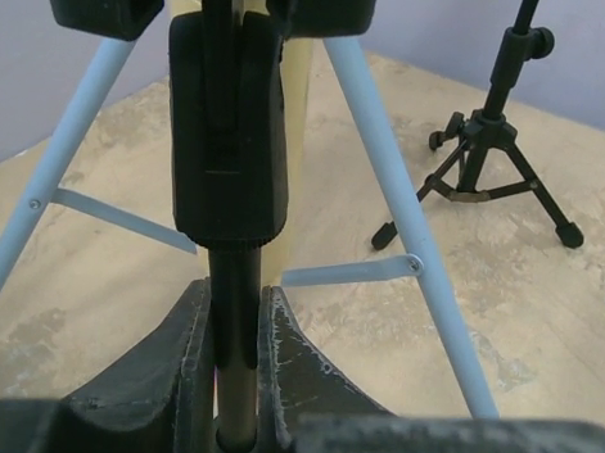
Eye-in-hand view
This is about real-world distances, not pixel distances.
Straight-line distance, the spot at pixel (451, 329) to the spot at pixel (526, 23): 22.8 cm.
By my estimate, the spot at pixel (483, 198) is 47.1 cm from the camera.
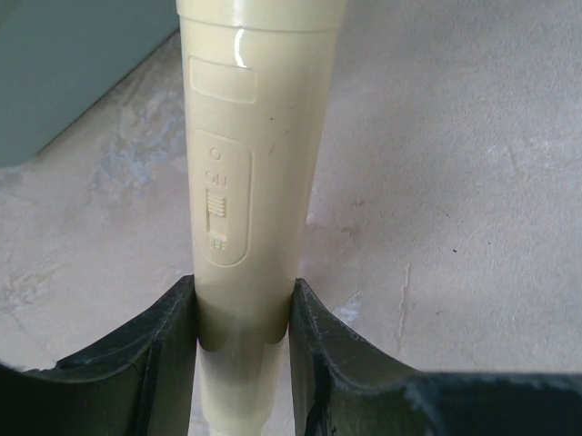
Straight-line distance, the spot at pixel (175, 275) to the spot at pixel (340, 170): 11.5 cm.
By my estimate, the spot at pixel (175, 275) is 22.8 cm from the camera.
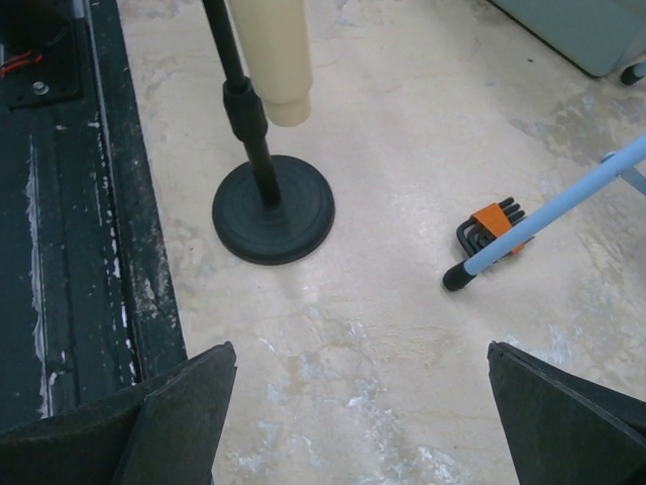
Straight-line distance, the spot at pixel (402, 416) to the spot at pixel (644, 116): 41.5 cm.
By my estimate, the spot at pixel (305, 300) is 37.1 cm from the camera.
